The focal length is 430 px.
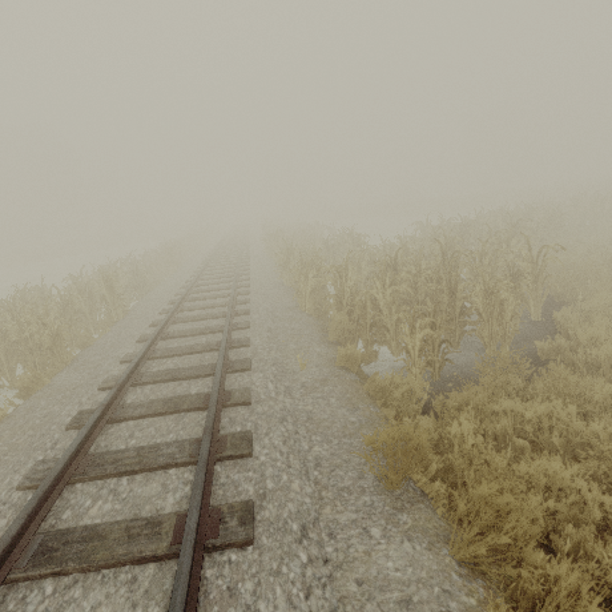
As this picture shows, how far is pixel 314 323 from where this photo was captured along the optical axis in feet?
33.8

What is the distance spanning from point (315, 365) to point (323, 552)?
4001 millimetres

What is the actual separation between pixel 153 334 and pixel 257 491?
5.56m

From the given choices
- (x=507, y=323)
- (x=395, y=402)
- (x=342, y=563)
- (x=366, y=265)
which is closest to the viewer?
(x=342, y=563)

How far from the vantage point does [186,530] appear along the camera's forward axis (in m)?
3.40

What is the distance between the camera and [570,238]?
18154mm

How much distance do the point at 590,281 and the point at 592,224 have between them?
11935 millimetres

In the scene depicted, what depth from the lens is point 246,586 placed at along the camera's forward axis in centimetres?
315

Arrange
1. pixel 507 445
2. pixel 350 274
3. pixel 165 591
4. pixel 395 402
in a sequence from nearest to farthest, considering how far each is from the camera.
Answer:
pixel 165 591 < pixel 507 445 < pixel 395 402 < pixel 350 274

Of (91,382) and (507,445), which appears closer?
(507,445)

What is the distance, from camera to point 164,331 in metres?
9.52

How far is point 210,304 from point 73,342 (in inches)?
153

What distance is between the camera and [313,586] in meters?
3.21

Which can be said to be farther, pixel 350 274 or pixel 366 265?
pixel 366 265

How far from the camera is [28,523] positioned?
3.76 metres

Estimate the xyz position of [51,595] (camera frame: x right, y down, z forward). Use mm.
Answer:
(-1911, 2153, 3178)

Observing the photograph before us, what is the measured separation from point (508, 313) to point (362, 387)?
11.7ft
